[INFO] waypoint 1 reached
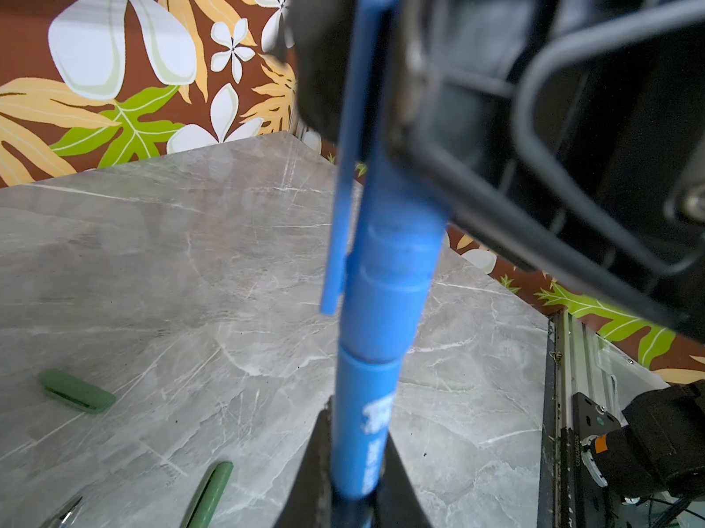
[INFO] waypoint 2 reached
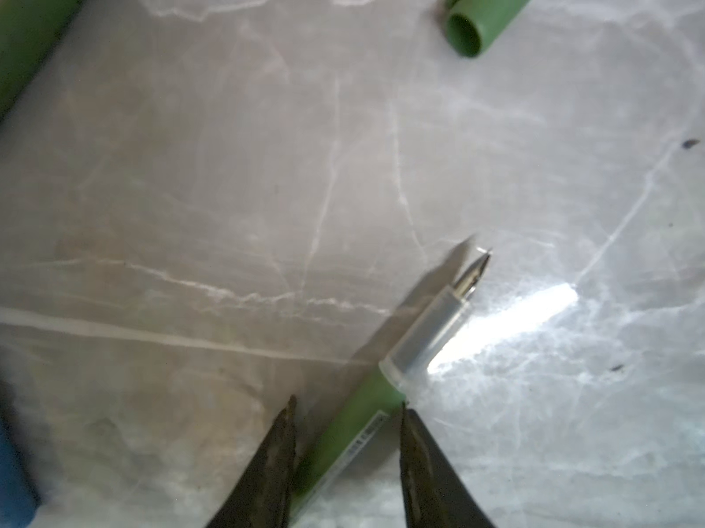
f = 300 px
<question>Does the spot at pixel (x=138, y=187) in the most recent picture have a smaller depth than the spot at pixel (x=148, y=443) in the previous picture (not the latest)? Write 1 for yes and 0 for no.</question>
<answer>1</answer>
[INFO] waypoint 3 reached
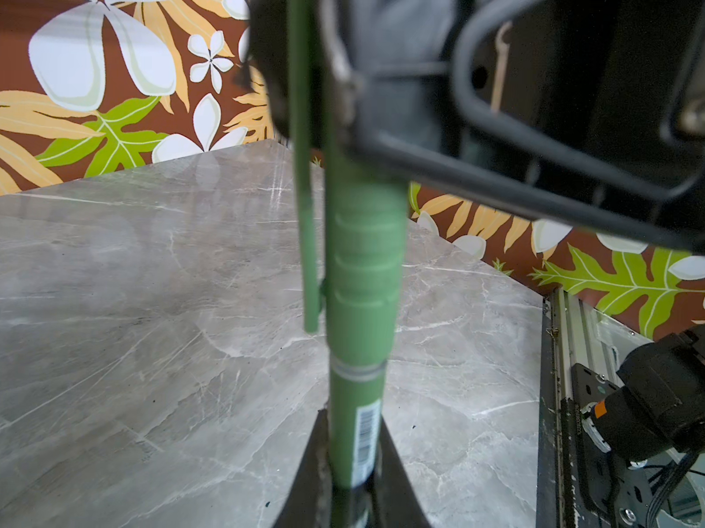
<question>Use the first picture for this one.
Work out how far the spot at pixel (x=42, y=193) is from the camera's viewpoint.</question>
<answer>About 369 mm</answer>
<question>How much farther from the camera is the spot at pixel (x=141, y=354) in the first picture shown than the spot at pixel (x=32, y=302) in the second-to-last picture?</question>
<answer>202 mm</answer>
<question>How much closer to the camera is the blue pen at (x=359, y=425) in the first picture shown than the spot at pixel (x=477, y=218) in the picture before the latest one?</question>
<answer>34 mm</answer>
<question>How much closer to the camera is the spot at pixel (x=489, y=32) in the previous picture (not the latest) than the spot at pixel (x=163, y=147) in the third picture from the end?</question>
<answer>431 mm</answer>
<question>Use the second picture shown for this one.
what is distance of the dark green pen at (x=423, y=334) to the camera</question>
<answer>About 88 mm</answer>
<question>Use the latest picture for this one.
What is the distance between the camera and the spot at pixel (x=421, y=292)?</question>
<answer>About 486 mm</answer>
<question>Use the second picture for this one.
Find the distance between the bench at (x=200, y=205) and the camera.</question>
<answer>About 87 mm</answer>
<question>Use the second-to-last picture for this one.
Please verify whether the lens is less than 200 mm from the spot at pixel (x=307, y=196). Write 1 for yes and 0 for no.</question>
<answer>1</answer>
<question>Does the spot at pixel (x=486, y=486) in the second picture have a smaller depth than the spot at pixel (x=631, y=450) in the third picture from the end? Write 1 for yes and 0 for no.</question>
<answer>1</answer>
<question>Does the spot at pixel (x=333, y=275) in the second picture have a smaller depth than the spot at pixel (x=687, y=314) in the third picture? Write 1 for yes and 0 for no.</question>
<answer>1</answer>
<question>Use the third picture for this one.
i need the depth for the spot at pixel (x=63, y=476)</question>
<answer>About 214 mm</answer>
